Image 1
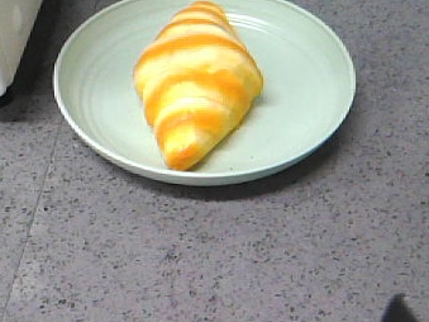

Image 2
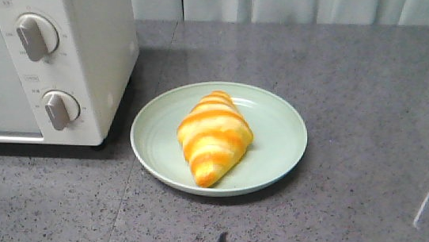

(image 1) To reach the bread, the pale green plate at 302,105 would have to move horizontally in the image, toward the left.
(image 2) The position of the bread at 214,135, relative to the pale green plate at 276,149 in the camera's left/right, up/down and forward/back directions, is 2.8 inches left, 0.5 inches up and 1.6 inches back.
